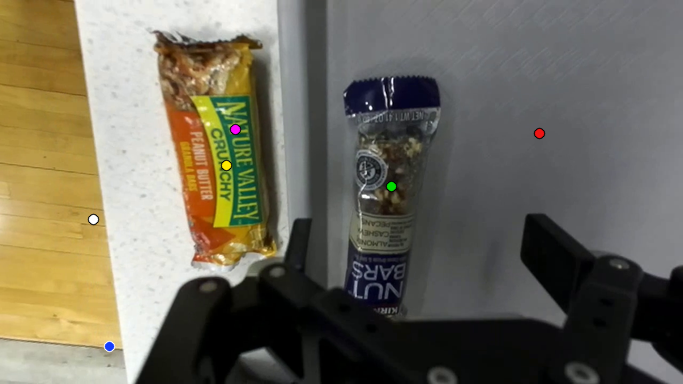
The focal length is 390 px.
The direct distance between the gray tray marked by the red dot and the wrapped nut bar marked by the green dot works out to 3.3 in.
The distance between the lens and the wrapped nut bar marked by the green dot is 7.6 in.
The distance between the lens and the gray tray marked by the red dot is 7.9 in.
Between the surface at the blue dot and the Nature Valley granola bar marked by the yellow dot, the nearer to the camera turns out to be the Nature Valley granola bar marked by the yellow dot.
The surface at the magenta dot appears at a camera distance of 7.0 in.
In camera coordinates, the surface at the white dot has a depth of 47.9 in.
